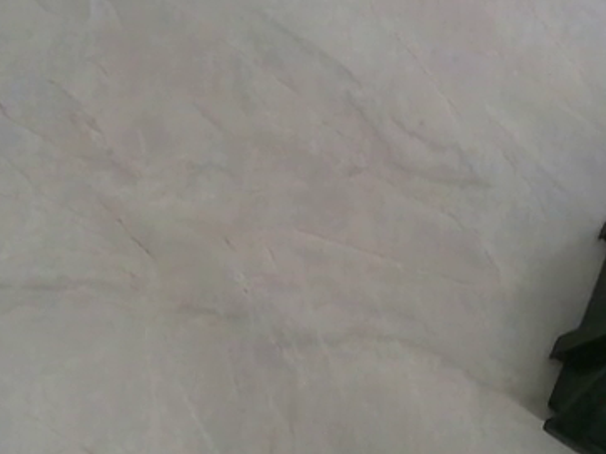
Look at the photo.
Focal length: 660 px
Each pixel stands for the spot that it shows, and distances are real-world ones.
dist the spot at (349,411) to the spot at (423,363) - 4.9 cm
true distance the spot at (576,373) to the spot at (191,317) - 19.8 cm
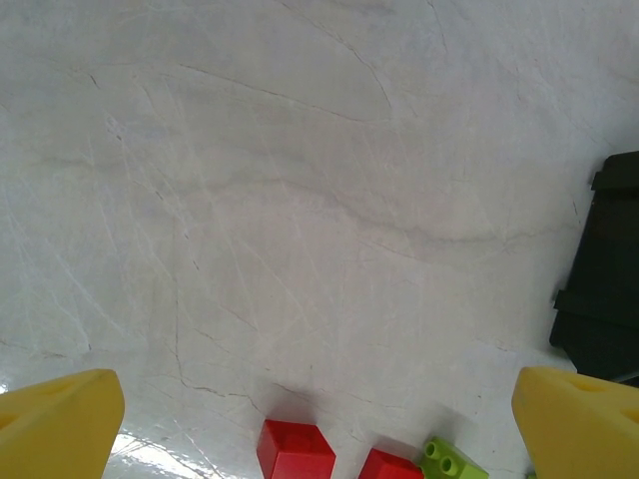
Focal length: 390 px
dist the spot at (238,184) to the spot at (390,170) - 9.0 cm
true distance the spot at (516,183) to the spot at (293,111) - 15.9 cm
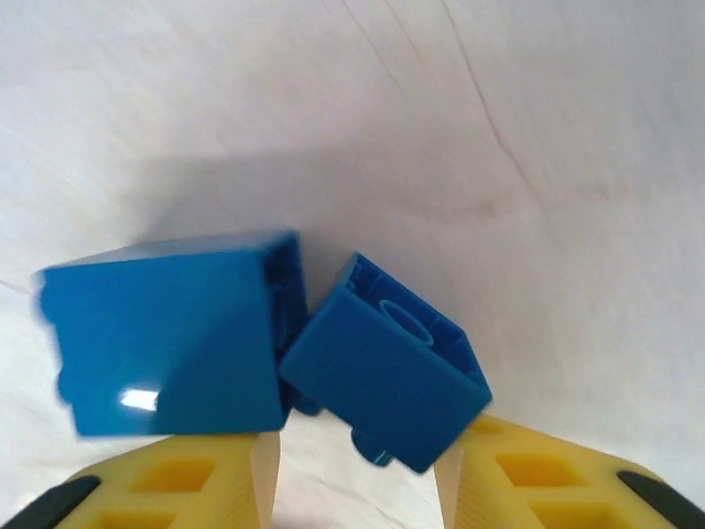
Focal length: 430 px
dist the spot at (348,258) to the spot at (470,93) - 4.3 cm
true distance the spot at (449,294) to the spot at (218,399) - 5.5 cm
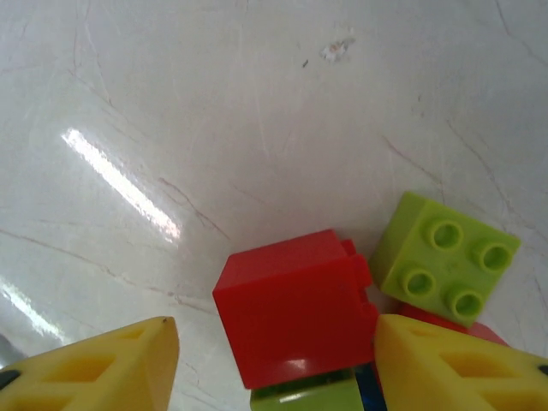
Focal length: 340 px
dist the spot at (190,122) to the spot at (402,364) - 9.3 cm
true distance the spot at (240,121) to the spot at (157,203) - 4.1 cm
